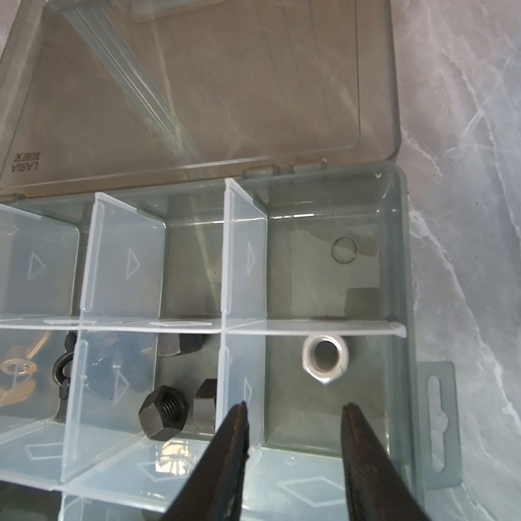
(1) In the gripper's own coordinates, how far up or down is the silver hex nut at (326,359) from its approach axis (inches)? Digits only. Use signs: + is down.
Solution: 1.4
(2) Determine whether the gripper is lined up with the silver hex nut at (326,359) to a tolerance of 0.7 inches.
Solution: no
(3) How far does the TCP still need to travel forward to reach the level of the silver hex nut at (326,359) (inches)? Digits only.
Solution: 2.3
